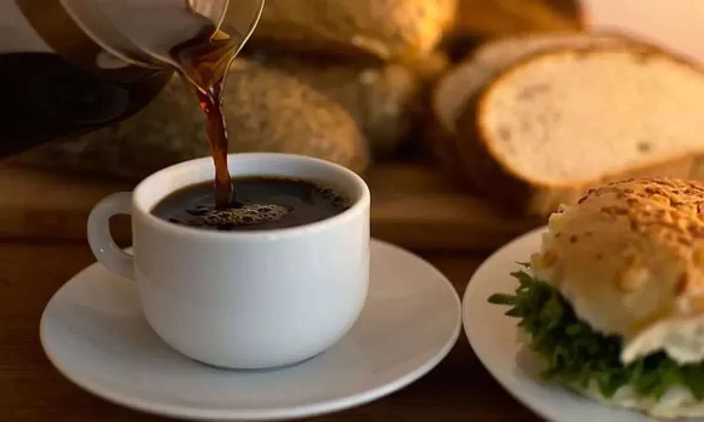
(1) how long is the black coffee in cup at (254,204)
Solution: 7.7 centimeters.
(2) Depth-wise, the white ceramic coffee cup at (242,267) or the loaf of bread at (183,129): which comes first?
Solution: The white ceramic coffee cup.
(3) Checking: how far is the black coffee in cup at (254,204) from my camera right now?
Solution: 48.0 centimeters.
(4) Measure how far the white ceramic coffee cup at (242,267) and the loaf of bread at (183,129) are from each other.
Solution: 18.4 centimeters.
